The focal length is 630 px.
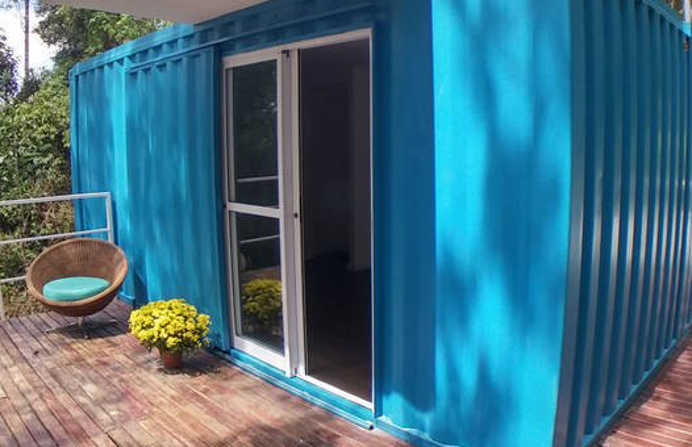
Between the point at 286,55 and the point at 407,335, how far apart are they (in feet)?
5.48

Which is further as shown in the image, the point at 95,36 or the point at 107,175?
the point at 95,36

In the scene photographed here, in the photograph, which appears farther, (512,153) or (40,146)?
(40,146)

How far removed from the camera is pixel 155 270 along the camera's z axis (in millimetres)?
5126

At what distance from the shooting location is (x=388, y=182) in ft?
9.93

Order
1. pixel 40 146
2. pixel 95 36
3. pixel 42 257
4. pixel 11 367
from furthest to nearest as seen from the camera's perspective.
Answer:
pixel 95 36 → pixel 40 146 → pixel 42 257 → pixel 11 367

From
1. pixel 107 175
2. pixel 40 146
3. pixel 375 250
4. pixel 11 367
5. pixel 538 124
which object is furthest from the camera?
pixel 40 146

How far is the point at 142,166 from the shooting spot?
5.14 metres

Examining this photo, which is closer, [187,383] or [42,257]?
[187,383]

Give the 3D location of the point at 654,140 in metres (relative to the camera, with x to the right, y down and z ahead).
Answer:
(1.68, -0.45, 3.25)

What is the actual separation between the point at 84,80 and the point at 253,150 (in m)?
3.57

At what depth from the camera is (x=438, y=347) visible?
283 centimetres

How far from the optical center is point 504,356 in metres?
2.60

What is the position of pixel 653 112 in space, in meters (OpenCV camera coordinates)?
(1.66, -0.60, 3.21)

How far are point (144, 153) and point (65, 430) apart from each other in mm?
2353

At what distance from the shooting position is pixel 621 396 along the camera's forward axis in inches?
127

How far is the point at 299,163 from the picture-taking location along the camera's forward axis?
11.6 feet

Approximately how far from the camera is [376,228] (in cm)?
307

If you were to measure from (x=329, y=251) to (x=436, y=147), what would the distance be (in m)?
4.81

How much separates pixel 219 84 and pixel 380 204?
1.57 metres

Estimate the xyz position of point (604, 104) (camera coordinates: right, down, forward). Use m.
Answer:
(1.13, -0.52, 2.61)

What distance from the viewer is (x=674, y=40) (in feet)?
11.8

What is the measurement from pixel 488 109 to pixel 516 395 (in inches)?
46.8
